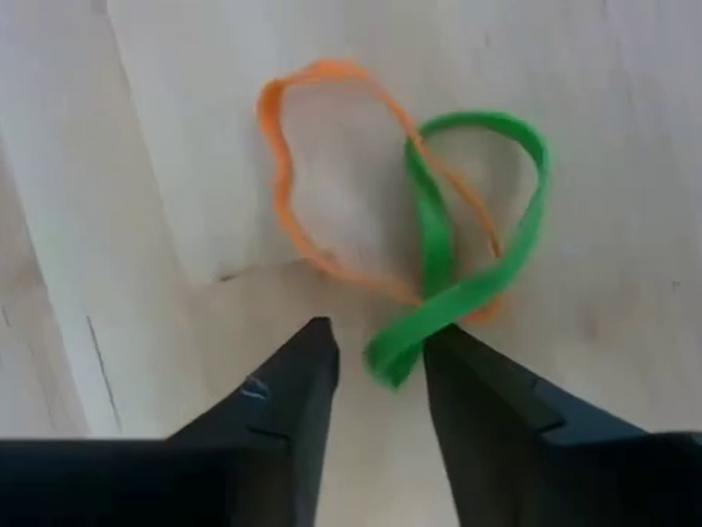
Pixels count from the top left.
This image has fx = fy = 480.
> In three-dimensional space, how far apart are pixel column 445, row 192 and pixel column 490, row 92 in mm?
About 24 mm.
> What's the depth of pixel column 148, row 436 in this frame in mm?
Pixel column 148, row 436 sits about 137 mm away.
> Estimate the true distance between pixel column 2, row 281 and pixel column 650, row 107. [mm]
They're about 180 mm apart.
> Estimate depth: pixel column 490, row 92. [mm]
Roughly 108 mm.
